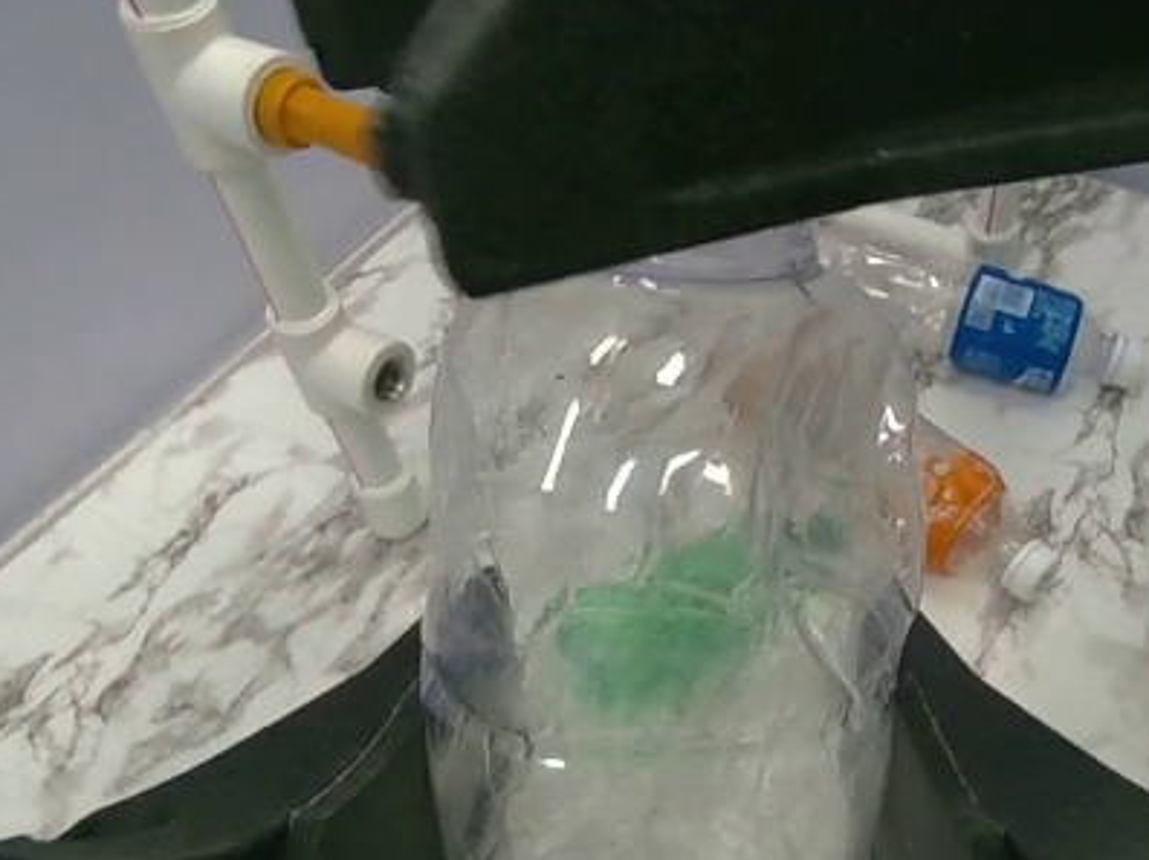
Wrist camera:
In the camera's view, which way would the cap seen at (1025, 577) need to slide to line up with the bottle seen at (678, 528): left or right?
left
If someone denied that the bottle seen at (678, 528) is farther from the camera than the cap seen at (1025, 577), would they be right or wrong?
right
Sweeping your eyes across the image from right to left, which do you reach first, the bottle seen at (678, 528) or the cap seen at (1025, 577)?
the cap
